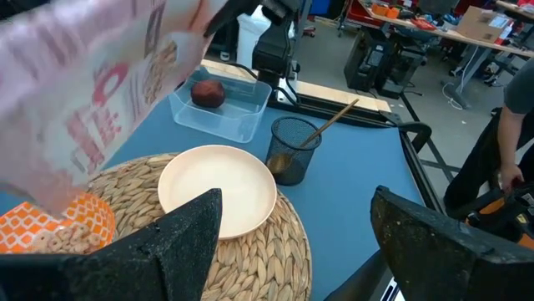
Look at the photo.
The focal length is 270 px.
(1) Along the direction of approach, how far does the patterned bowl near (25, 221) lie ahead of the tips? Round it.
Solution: Looks like 16cm.
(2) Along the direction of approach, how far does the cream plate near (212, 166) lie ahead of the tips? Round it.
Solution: Looks like 34cm.
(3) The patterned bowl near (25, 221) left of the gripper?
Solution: yes
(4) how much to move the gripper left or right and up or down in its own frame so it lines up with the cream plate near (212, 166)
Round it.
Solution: Move the gripper 11cm to the left and 13cm down.
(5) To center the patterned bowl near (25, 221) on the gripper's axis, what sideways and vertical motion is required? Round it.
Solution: Shift 29cm to the left and 13cm down.
